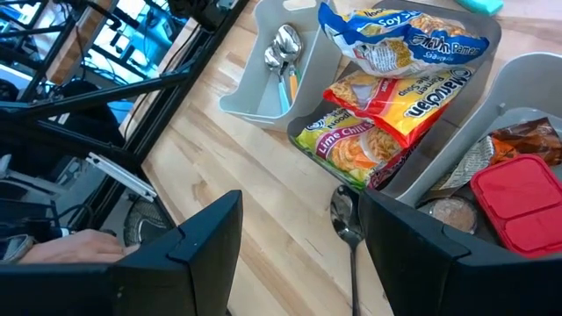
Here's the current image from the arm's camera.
Is the red-lidded tub at pixel 518,202 sitting left or right of the fingertips?
Answer: right
What depth does the camera see the red-lidded tub at pixel 518,202 at (cm)?
Answer: 19.8cm
